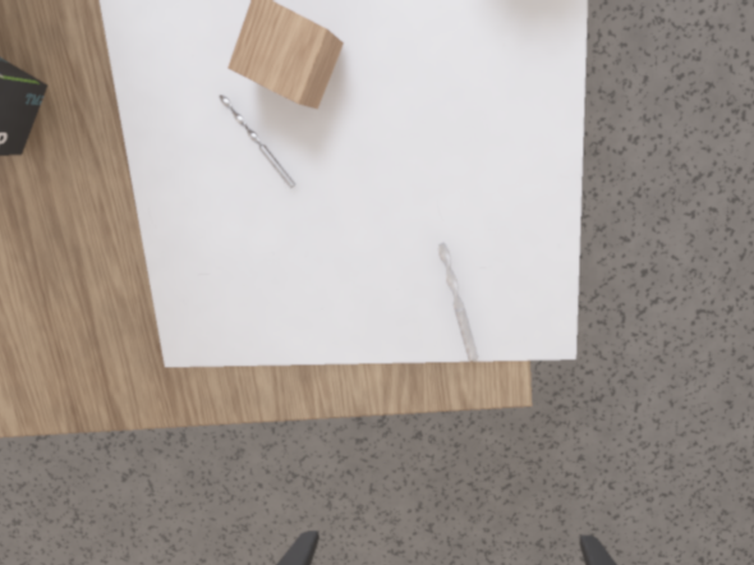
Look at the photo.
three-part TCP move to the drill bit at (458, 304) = Right: 0.003 metres, up: 0.005 metres and forward: 0.228 metres
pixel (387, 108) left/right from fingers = Left: 0.041 metres
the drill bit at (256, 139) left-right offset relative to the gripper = Left: 0.125 metres
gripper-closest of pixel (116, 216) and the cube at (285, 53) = The cube at (285, 53)
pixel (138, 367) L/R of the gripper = Left
